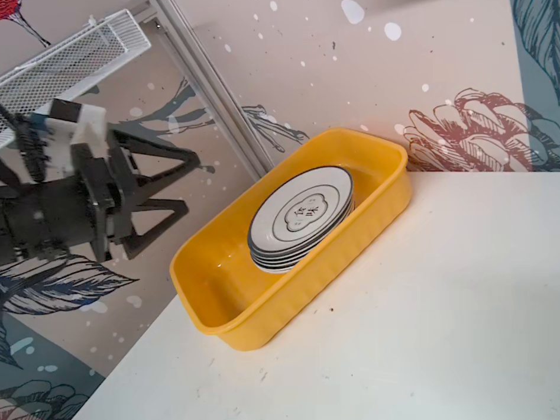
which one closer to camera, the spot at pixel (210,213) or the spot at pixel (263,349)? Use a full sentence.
Of the spot at pixel (210,213) and the spot at pixel (263,349), the camera is closer to the spot at pixel (263,349).
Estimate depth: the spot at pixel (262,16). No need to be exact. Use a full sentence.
The camera is separated from the spot at pixel (262,16) by 25 inches.
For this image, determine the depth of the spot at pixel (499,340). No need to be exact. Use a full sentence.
The distance between the lens and the spot at pixel (499,340) is 14 inches.
